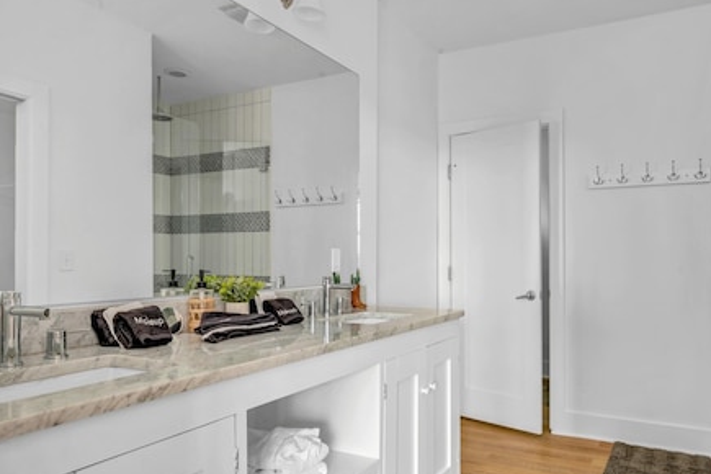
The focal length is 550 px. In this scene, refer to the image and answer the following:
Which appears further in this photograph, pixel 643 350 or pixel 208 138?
pixel 643 350

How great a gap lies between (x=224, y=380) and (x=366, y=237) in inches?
68.1

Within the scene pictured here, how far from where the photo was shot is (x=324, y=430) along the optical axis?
2.01m

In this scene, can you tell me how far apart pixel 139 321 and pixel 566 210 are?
110 inches

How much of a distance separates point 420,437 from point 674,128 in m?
2.43

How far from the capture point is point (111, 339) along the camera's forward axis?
1592 mm

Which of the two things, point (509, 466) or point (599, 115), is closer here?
point (509, 466)

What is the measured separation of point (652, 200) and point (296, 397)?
8.18ft

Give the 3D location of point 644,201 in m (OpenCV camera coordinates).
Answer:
(1.79, -0.22, 3.27)

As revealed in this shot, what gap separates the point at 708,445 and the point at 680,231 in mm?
1275

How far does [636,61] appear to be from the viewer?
333cm

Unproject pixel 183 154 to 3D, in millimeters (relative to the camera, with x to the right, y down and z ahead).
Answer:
(-582, -279, 1981)

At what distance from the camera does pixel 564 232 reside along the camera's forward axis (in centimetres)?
352

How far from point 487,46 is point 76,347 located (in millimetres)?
3268

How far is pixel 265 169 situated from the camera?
2.38 m

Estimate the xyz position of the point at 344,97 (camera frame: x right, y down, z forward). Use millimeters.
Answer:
(-47, -689, 2804)

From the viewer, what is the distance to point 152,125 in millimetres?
1874

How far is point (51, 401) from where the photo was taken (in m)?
0.98

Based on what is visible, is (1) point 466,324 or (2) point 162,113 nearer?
(2) point 162,113

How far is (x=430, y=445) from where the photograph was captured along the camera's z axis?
2.25 m

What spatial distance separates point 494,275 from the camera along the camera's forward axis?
363 cm

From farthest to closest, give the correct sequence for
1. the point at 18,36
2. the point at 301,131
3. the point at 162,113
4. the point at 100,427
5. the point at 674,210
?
1. the point at 674,210
2. the point at 301,131
3. the point at 162,113
4. the point at 18,36
5. the point at 100,427

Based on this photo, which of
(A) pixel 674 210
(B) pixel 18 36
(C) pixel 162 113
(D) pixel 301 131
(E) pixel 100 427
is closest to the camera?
(E) pixel 100 427
